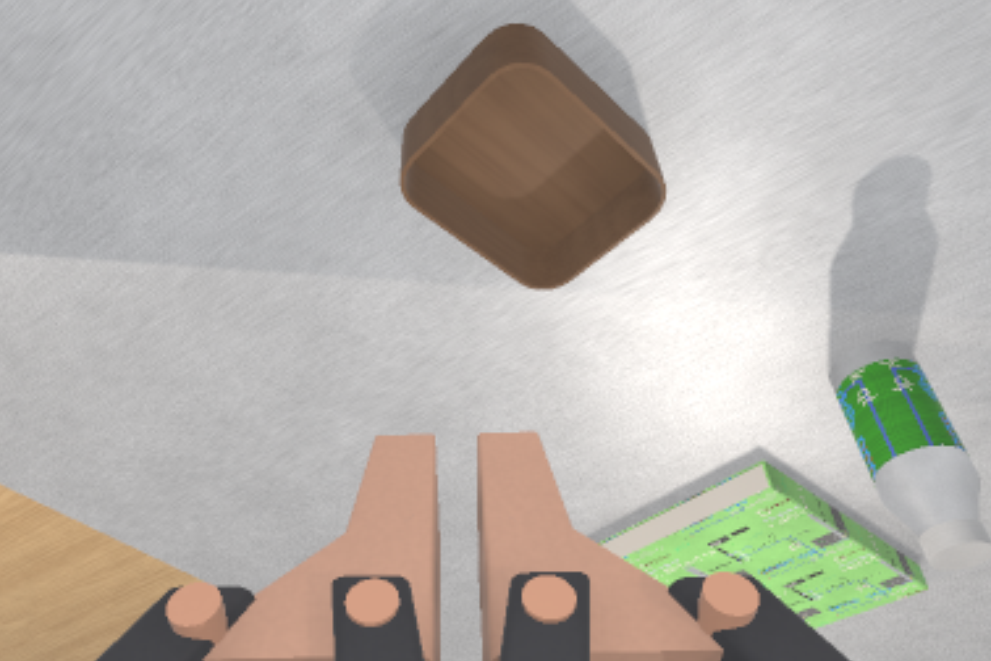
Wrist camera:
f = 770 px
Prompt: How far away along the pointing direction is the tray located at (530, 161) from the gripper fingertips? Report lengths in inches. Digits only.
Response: 11.3

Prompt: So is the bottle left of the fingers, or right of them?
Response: right

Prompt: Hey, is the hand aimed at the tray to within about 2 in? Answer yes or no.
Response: No.

